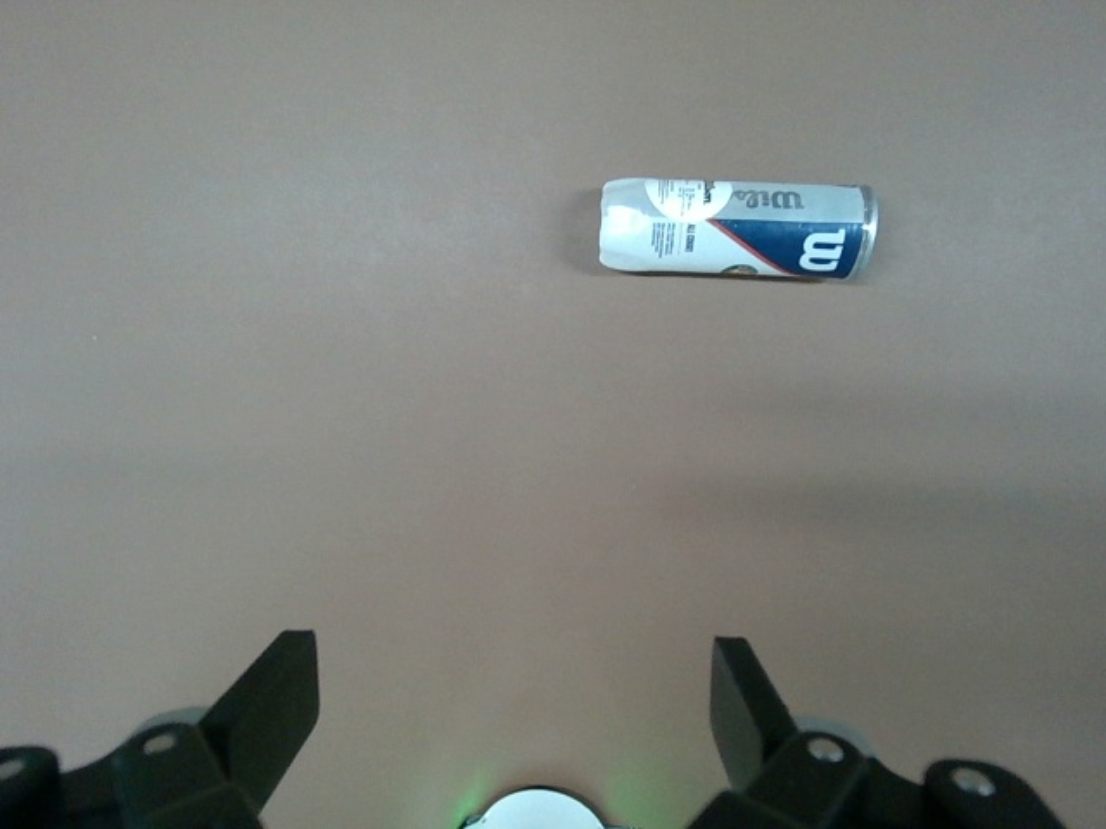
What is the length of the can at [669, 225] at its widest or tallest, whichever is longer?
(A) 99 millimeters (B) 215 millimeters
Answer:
(B)
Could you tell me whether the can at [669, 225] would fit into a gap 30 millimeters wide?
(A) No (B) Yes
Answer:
(A)
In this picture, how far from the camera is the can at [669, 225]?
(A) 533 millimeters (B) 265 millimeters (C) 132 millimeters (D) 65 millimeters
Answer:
(A)
